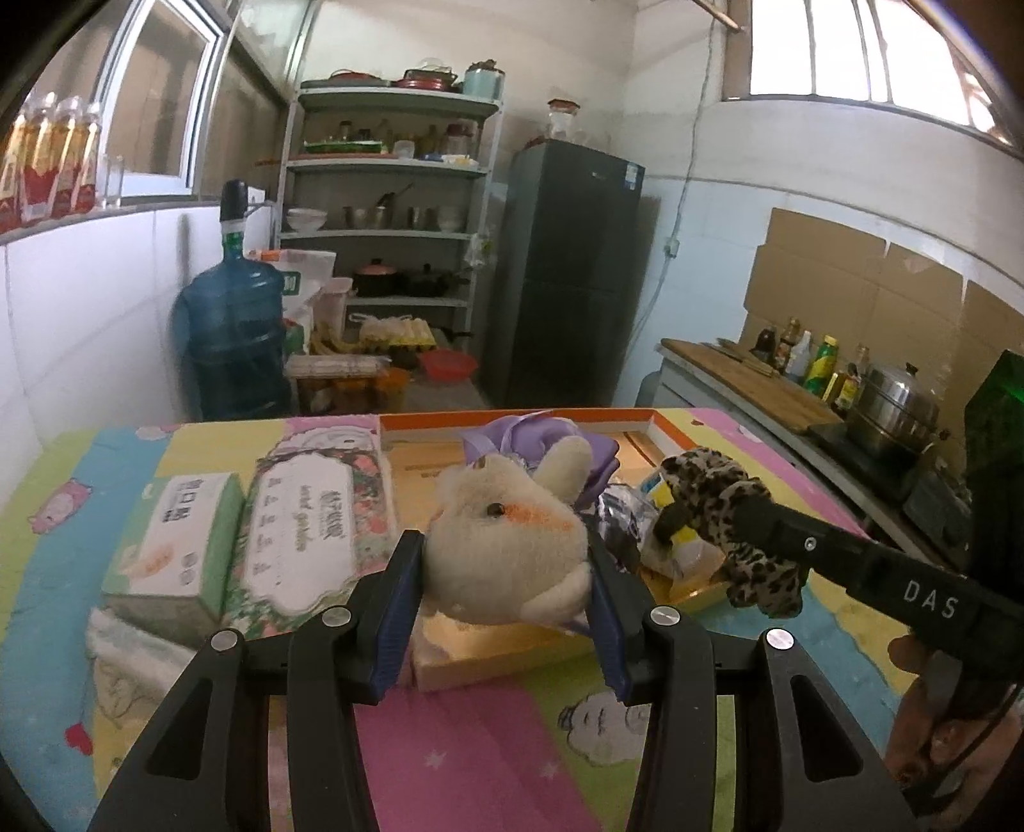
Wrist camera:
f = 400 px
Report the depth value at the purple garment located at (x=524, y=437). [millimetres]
About 143 mm.
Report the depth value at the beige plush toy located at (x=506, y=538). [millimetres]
About 98 mm.
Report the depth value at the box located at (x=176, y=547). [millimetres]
About 131 mm.
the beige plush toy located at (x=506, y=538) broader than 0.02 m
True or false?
True.
